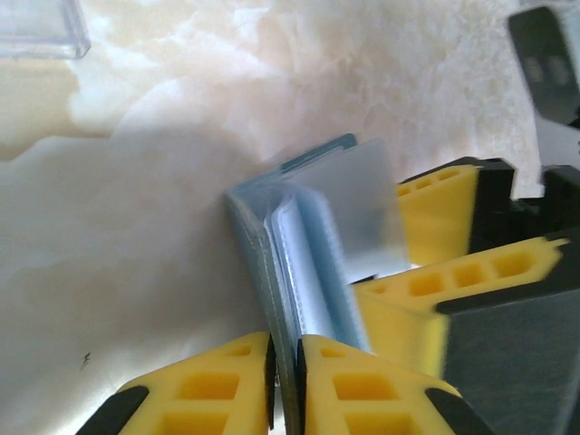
> closer to camera: the point at x=324, y=369 or the point at x=490, y=411?
point at x=324, y=369
> how far away is the point at x=470, y=113 from the camera in this shot
Measure in inches.
13
> Which sits closer to the camera, the point at x=168, y=233 or the point at x=19, y=189, in this frame?
point at x=19, y=189
> Q: distance between the point at x=409, y=226 and the point at x=490, y=411 in inches?
4
> From the camera, how far is the point at x=409, y=226 in inches?
7
> what is distance of the point at x=217, y=58 to the camera
Measure in inches.
5
